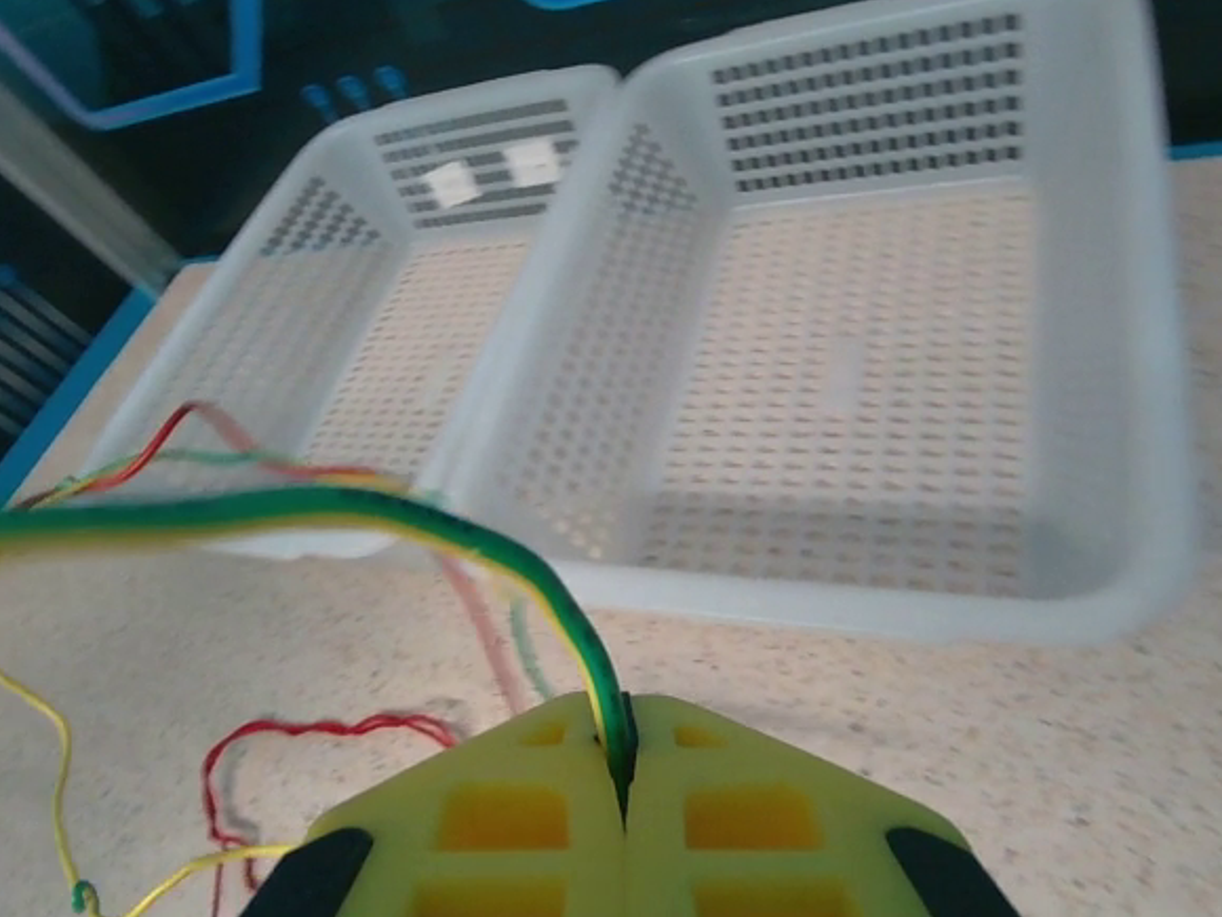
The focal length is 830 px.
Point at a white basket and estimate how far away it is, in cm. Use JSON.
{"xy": [833, 361], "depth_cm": 43.4}
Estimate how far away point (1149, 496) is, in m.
0.238
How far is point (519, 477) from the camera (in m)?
0.368
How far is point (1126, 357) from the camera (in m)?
0.273
